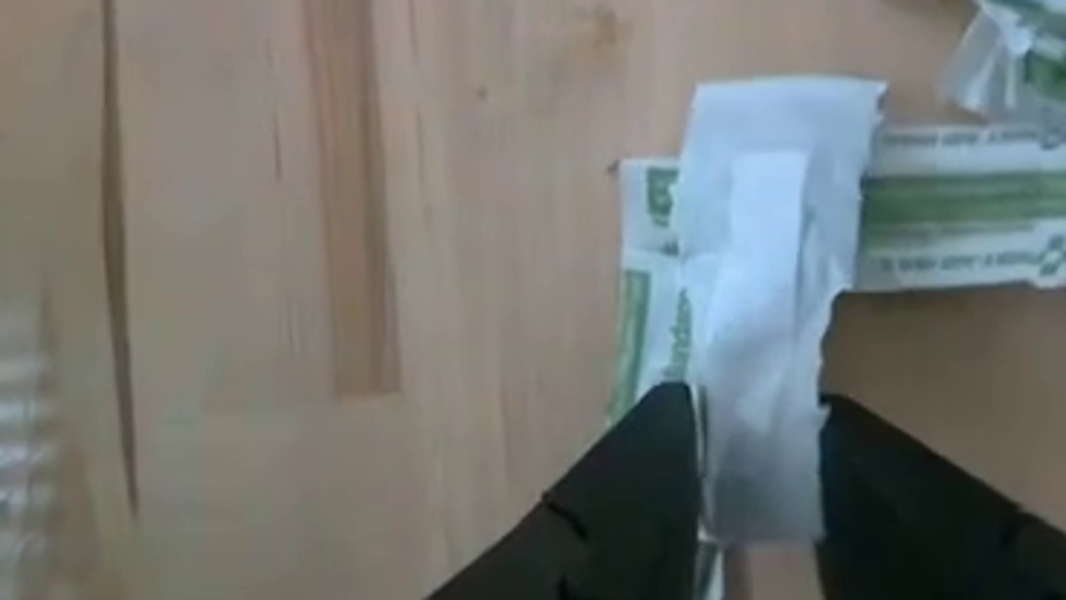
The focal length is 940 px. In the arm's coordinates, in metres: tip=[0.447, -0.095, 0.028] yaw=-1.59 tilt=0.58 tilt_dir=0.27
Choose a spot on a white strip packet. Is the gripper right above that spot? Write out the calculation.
White strip packet: at (763, 288)
Going straight down, the gripper lands at: (755, 430)
Error right in the picture ≈ 0.002 m
Error up in the picture ≈ 0.016 m
Picture right, in the arm's axes = (cos(yaw), sin(yaw)) = (cos(-1.59), sin(-1.59)) = (-0.019, -1.000)
Picture up, in the arm's axes = (-sin(yaw), cos(yaw)) = (1.000, -0.019)
Move = error right × picture right + error up × picture up = 0.002 × (-0.019, -1.000) + 0.016 × (1.000, -0.019) = (0.016, -0.002) m
Goal = tip + move = (0.447, -0.095) + (0.016, -0.002) = (0.463, -0.097) m
Distance to move = √(0.016² + (-0.002)²) = 0.016 m
Lined up (within 0.02 m)? 0.016 < 0.02, so yes
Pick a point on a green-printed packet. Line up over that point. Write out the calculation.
Green-printed packet: at (980, 215)
Going straight down, the gripper lands at: (755, 430)
Error right in the picture ≈ 0.028 m
Error up in the picture ≈ 0.026 m
Picture right, in the arm's axes = (cos(yaw), sin(yaw)) = (cos(-1.59), sin(-1.59)) = (-0.019, -1.000)
Picture up, in the arm's axes = (-sin(yaw), cos(yaw)) = (1.000, -0.019)
Move = error right × picture right + error up × picture up = 0.028 × (-0.019, -1.000) + 0.026 × (1.000, -0.019) = (0.025, -0.028) m
Goal = tip + move = (0.447, -0.095) + (0.025, -0.028) = (0.472, -0.123) m
Distance to move = √(0.025² + (-0.028)²) = 0.038 m
Lined up before moving (within 0.02 m)? 0.038 ≥ 0.02, so no
